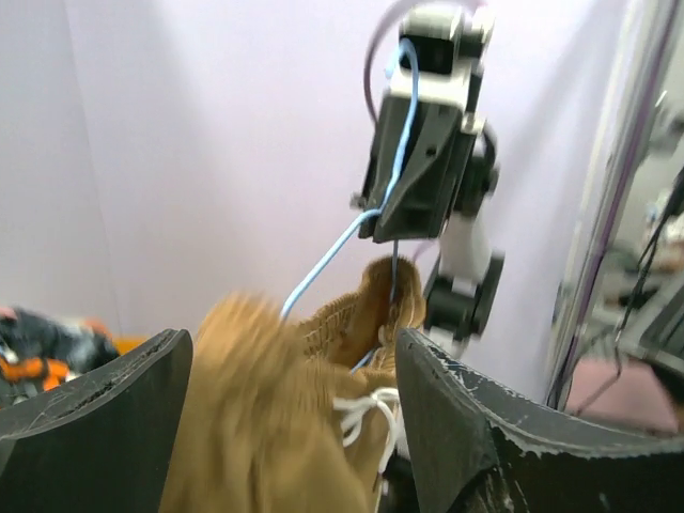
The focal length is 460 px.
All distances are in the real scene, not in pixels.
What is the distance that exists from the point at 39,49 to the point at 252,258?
1.880ft

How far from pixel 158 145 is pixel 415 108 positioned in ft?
2.57

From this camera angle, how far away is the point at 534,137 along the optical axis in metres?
0.86

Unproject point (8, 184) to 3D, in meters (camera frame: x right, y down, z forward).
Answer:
(-0.609, -0.131, 0.797)

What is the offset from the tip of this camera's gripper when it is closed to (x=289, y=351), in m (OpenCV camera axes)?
(-0.006, 0.013, 0.042)

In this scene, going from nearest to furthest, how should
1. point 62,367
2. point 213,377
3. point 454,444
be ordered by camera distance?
point 454,444 → point 213,377 → point 62,367

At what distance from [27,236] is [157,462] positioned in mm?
938

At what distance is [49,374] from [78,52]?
0.75m

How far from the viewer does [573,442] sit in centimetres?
6.2

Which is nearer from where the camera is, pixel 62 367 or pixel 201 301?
pixel 62 367

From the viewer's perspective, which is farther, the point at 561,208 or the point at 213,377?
the point at 561,208

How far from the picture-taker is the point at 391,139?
332 millimetres

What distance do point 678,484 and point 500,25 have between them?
905 mm

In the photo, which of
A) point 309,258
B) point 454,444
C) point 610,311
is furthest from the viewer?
point 309,258

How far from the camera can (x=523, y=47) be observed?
2.670 ft

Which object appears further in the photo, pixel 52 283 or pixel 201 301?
pixel 201 301

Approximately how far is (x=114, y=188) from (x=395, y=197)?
91.2 cm

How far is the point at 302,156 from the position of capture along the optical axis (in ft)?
3.05

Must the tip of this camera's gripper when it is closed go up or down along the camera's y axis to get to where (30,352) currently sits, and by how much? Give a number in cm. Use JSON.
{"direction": "down", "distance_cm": 8.0}

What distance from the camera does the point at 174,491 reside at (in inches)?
5.75

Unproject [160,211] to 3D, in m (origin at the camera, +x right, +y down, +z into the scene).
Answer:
(-0.413, -0.103, 1.022)

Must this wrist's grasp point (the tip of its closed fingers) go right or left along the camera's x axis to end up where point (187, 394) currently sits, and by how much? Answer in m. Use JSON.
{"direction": "left", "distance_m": 0.035}

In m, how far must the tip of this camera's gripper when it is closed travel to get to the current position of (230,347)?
0.03

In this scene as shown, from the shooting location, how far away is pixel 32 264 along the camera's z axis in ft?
2.87

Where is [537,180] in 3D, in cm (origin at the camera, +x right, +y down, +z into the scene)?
(36.5, -14.3, 88.3)

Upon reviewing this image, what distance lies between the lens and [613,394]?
3.423 feet

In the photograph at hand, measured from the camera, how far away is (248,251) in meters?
1.02
